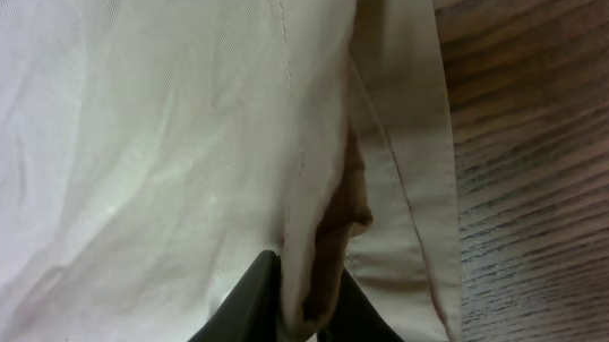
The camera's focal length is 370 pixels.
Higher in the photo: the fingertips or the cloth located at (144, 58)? the cloth located at (144, 58)
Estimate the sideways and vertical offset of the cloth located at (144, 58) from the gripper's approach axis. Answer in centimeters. left 5.8 centimeters, up 4.1 centimeters
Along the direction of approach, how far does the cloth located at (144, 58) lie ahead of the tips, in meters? 0.066 meters
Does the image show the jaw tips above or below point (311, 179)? below
